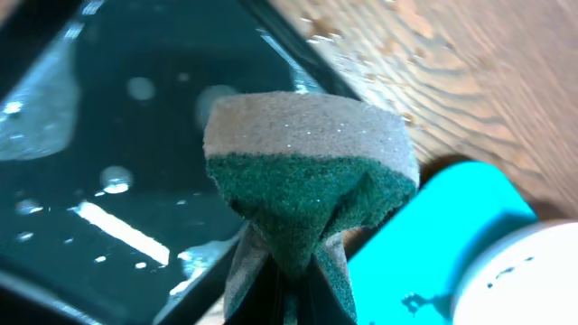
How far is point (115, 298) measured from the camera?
226 mm

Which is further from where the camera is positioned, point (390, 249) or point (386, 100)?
point (390, 249)

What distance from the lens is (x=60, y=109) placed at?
0.600ft

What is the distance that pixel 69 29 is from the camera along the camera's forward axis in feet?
0.562

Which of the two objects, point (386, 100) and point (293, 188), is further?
point (386, 100)

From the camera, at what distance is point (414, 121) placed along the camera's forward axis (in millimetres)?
235

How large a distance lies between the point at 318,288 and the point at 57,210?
0.212 metres

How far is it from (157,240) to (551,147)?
35.2 centimetres

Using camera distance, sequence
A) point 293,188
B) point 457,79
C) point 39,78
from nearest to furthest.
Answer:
point 293,188
point 39,78
point 457,79

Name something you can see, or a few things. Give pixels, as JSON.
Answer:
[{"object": "sponge", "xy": [307, 171]}]

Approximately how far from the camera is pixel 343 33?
8.15 inches

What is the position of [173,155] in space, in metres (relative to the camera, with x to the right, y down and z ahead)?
(-0.081, -0.005, 0.204)

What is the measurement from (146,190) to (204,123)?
0.064m

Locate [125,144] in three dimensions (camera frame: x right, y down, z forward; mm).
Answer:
(-111, -12, 196)

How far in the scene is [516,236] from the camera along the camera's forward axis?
26.6 cm

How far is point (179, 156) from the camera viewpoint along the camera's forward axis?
0.205 m

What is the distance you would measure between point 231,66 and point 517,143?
0.835 ft

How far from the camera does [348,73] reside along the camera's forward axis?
0.707 ft
